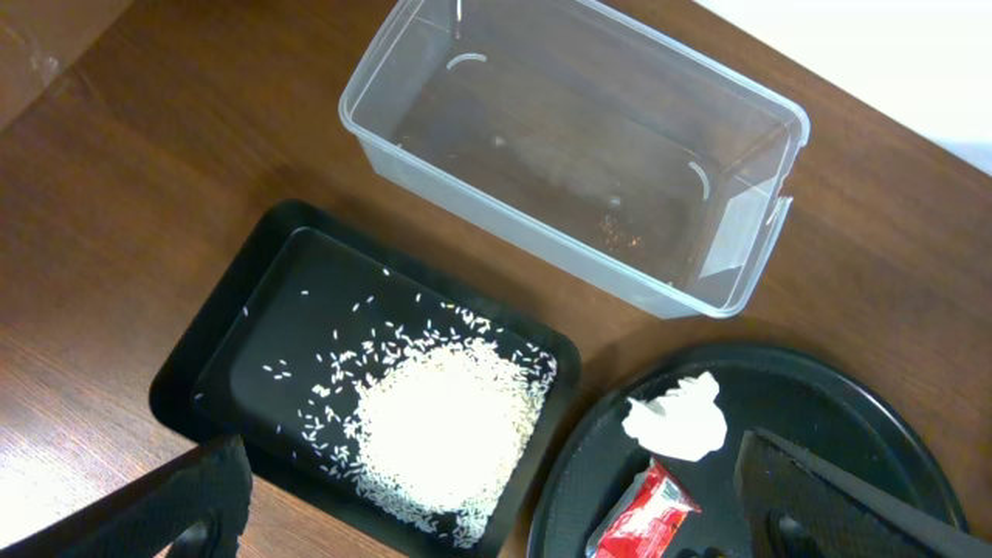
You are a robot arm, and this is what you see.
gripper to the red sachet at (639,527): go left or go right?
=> right
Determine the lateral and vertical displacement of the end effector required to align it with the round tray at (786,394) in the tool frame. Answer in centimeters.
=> right 24.9 centimeters, down 20.6 centimeters
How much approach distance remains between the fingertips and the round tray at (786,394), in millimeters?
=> 275 millimeters
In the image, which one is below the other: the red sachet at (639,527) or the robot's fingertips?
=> the red sachet at (639,527)
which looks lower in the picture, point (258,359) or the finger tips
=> the finger tips
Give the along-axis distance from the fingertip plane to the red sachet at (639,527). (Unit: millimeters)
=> 190 millimeters
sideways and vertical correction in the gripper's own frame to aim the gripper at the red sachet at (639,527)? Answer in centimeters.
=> right 10.8 centimeters, down 26.6 centimeters
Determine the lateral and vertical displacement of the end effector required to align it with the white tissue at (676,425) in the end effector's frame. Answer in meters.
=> right 0.135 meters, down 0.193 meters
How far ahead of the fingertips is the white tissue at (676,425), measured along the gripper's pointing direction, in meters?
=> 0.222 meters
